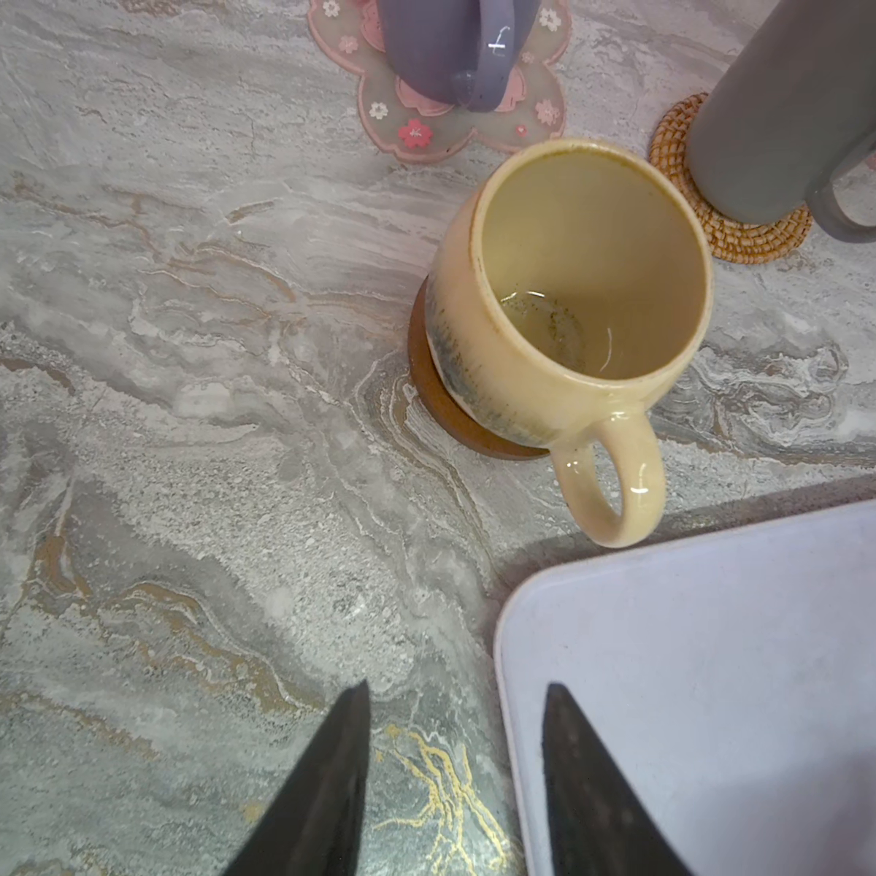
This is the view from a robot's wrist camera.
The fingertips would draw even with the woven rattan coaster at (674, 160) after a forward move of 27 cm.
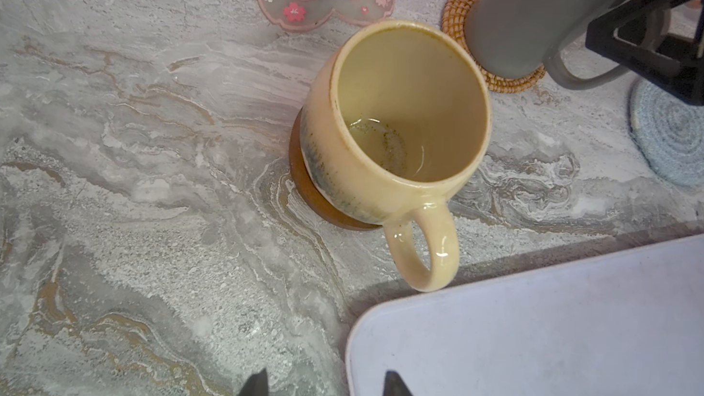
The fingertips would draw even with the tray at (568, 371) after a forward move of 10 cm.
